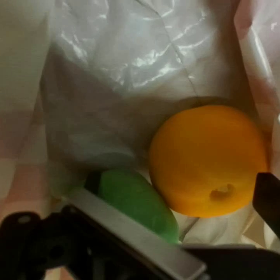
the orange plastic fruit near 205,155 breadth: 0.07m
